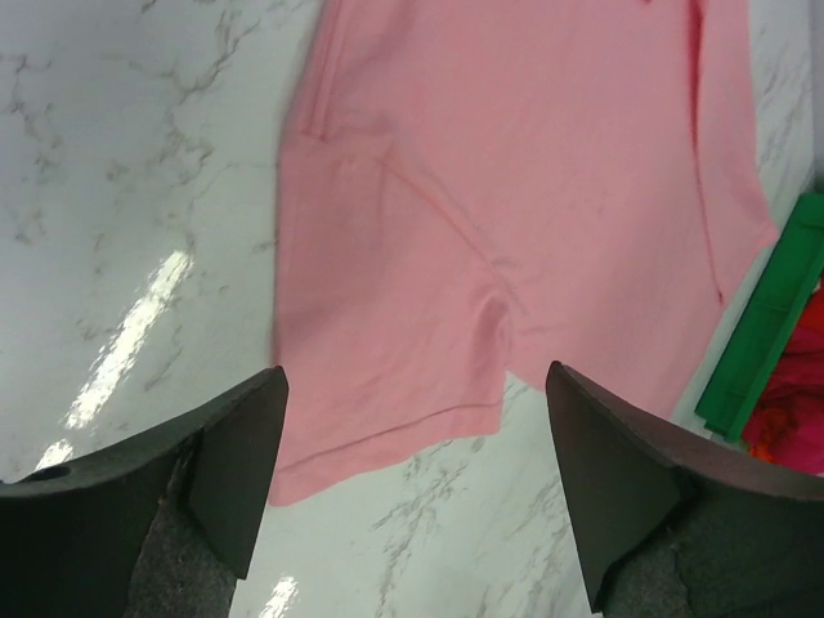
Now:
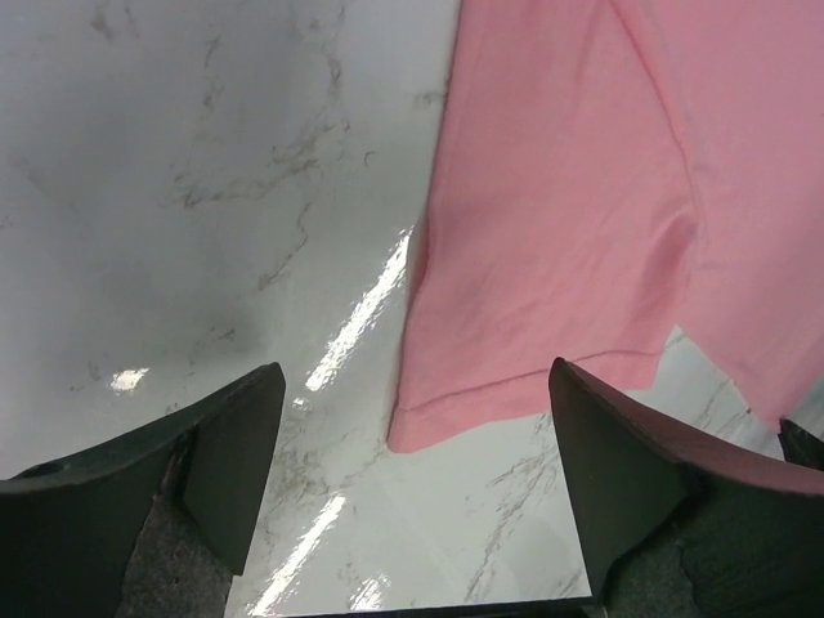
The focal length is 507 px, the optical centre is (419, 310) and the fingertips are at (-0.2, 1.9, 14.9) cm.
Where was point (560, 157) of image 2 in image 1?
[376, 270]
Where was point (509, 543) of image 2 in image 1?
[403, 582]
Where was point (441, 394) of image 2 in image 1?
[309, 455]
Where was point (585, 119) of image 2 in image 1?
[390, 242]
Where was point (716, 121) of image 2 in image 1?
[503, 229]
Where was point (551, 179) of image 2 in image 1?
[372, 286]
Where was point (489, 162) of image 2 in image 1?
[318, 281]
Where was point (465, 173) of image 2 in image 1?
[300, 291]
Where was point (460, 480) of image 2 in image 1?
[342, 527]
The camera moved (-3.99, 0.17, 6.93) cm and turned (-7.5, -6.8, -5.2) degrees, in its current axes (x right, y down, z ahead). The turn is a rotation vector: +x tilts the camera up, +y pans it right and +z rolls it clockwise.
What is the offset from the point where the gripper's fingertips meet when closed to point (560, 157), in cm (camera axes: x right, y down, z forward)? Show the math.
Same point in image 1: (376, 270)
Lens distortion: small
Corrected for the turn = (376, 270) rotated by (7.5, 6.8, 5.2) degrees = (443, 201)
Disparity in x = 443 - 560 = -117 px
Pixels from centre = 443 - 419 = 24 px
Depth = (focal length · move right - pixels from centre · move ahead) / disparity = (507 · (-3.99) - 24 · 6.93) / (-117) = (-2022.93 - 166.32) / (-117) = -2189.25 / (-117) = 18.7 cm
Right of the camera = (x - centre x) · depth / focal length = (560 - 419) · 18.7 / 507 = 5.2 cm
Down from the camera = (y - centre y) · depth / focal length = (157 - 310) · 18.7 / 507 = -5.6 cm
Offset = (right, down, depth) - fingertips = (5.2, -5.6, 18.7) - (-0.2, 1.9, 14.9) = (5.4, -7.5, 3.8) cm
Would closing now pinch that exact spot? no
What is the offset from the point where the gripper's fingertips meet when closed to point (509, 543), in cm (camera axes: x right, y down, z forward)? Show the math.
Same point in image 1: (403, 582)
Lens distortion: small
Corrected for the turn = (403, 582) rotated by (7.5, 6.8, 5.2) degrees = (442, 502)
Disparity in x = 442 - 509 = -67 px
Pixels from centre = 442 - 419 = 23 px
Depth = (focal length · move right - pixels from centre · move ahead) / disparity = (507 · (-3.99) - 23 · 6.93) / (-67) = (-2022.93 - 159.39) / (-67) = -2182.32 / (-67) = 32.6 cm
Right of the camera ≈ 5.8 cm
Down from the camera ≈ 15.1 cm
Offset = (right, down, depth) - fingertips = (5.8, 15.1, 32.6) - (-0.2, 1.9, 14.9) = (6.0, 13.2, 17.7) cm
Would closing now pinch that exact spot? no
